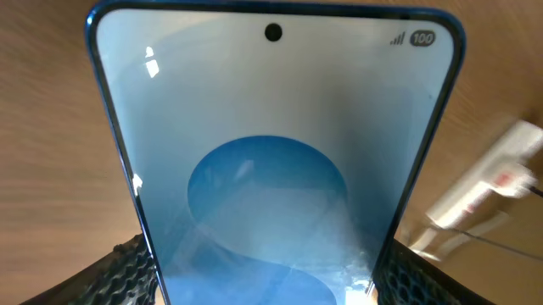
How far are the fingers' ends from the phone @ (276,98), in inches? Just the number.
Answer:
2.3
